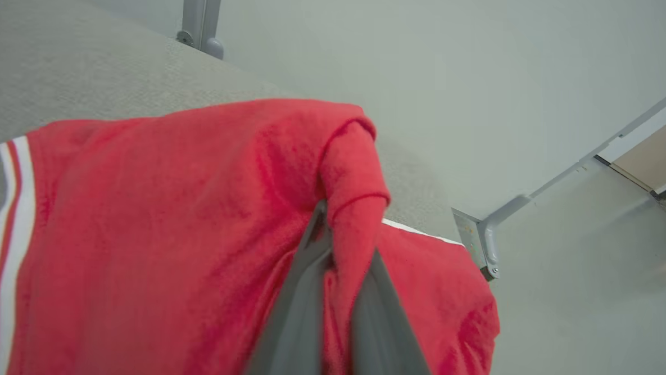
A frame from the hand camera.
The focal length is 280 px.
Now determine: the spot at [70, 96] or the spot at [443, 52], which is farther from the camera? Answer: The spot at [443, 52]
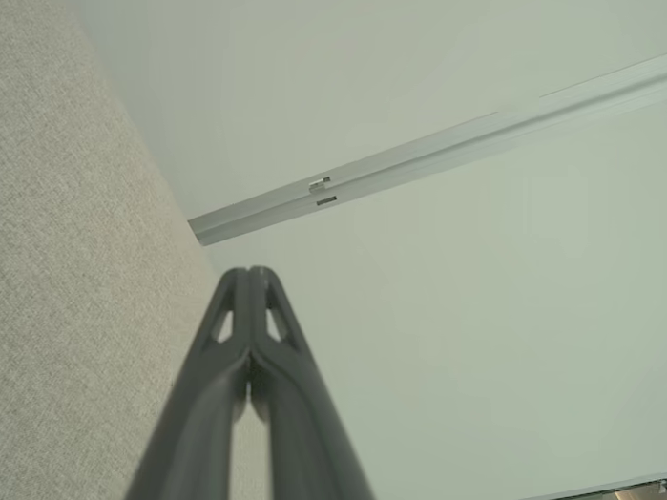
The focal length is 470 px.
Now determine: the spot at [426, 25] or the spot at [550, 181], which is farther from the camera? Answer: The spot at [550, 181]
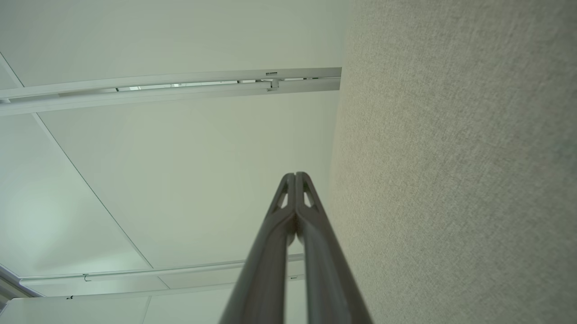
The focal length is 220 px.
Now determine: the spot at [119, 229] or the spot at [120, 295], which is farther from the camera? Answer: The spot at [120, 295]
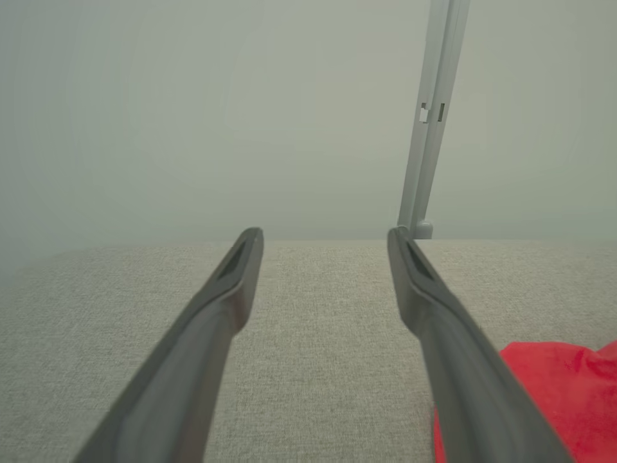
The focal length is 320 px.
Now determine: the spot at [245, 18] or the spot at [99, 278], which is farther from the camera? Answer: The spot at [245, 18]
